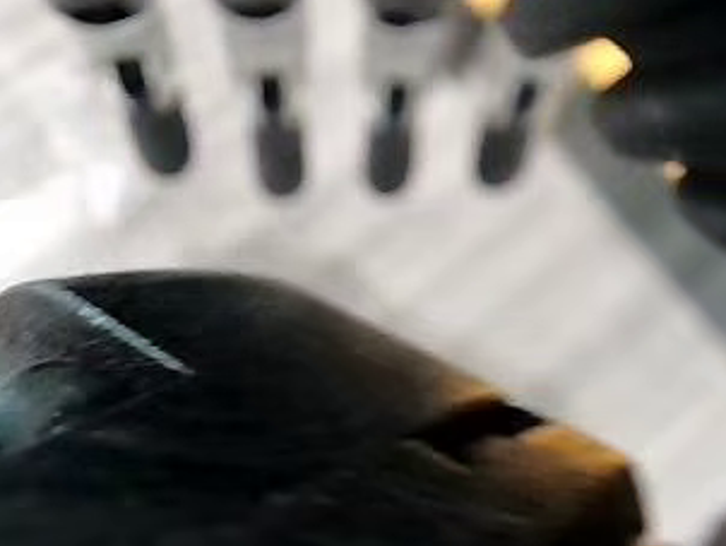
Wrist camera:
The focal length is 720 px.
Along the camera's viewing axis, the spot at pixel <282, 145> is 0.172 meters out.
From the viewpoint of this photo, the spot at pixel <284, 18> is 0.123 meters away.
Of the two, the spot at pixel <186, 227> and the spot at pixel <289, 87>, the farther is the spot at pixel <186, 227>.
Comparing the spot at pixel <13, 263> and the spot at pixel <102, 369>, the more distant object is the spot at pixel <13, 263>.
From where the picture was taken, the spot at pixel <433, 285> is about 0.629 meters away.
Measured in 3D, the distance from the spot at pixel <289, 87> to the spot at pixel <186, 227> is 0.488 meters.
